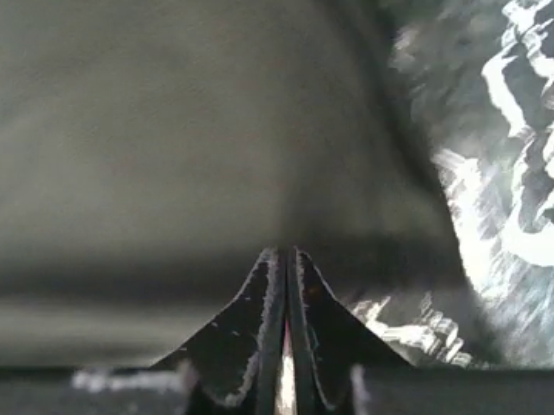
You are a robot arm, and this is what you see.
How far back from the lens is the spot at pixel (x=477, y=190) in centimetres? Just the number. 15.0
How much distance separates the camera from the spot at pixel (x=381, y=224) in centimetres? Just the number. 15.9
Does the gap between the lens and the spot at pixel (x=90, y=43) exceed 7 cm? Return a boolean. true
